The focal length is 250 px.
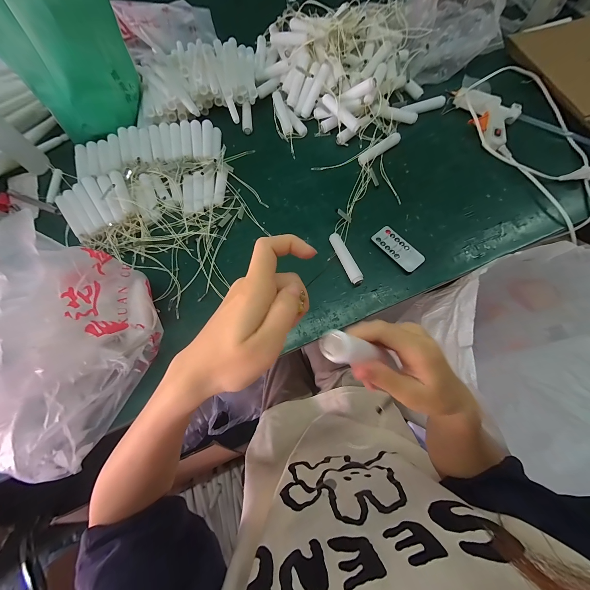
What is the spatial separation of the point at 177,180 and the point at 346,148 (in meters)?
0.322

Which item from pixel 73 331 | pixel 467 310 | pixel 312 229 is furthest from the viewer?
pixel 312 229

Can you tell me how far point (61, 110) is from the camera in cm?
47.6

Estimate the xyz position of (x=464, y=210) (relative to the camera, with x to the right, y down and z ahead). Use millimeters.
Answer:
(289, -144, 429)

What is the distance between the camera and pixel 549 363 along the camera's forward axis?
469mm

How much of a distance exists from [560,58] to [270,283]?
907mm

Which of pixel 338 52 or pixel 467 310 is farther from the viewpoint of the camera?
pixel 338 52

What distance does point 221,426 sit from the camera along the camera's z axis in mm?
960

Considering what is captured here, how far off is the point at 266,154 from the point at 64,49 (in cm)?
34.8

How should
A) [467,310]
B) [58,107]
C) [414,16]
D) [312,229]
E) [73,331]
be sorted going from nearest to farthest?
[73,331] < [467,310] < [312,229] < [58,107] < [414,16]

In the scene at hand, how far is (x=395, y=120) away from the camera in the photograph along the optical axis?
1.650 feet

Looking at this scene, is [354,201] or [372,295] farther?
[354,201]

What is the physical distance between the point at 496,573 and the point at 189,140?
2.194 ft

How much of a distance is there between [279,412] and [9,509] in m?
1.416

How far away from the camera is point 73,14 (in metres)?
0.393

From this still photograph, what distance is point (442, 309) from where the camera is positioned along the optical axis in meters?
0.434

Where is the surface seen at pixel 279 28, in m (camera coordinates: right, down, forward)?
(-0.032, -0.565, 0.536)

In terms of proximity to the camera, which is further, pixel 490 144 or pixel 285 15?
pixel 285 15

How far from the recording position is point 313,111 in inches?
19.87

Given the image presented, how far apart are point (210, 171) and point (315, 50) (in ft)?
1.042

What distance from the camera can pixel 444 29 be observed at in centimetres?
52.2

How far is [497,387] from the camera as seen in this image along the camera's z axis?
50.3 cm

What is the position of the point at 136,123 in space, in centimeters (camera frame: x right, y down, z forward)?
(-32.4, -35.1, 51.8)
